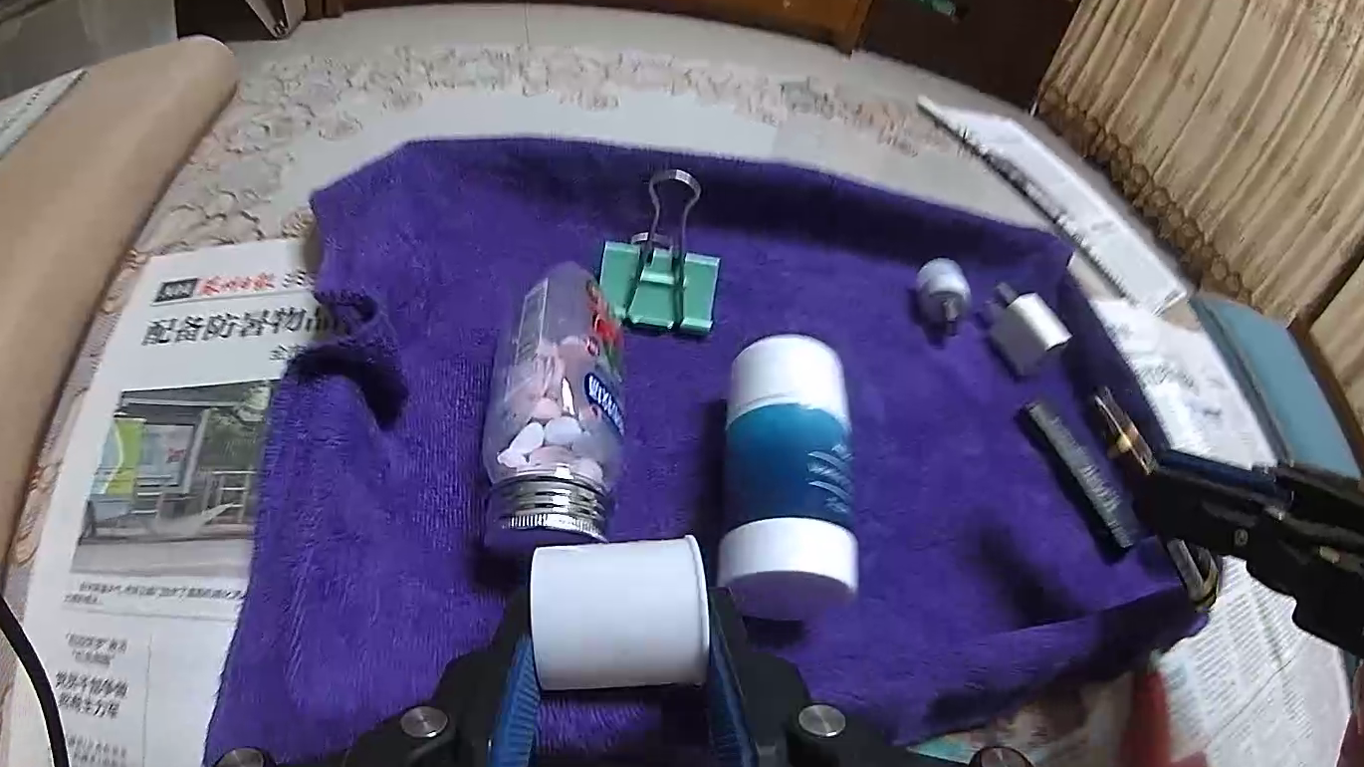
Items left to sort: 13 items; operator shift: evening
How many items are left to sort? 13 items
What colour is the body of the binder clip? Light green
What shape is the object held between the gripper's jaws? It is a short cylinder lying on its side.
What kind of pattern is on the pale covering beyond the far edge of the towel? It has a pale brown, flower-like pattern.
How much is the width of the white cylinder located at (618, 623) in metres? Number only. 0.031
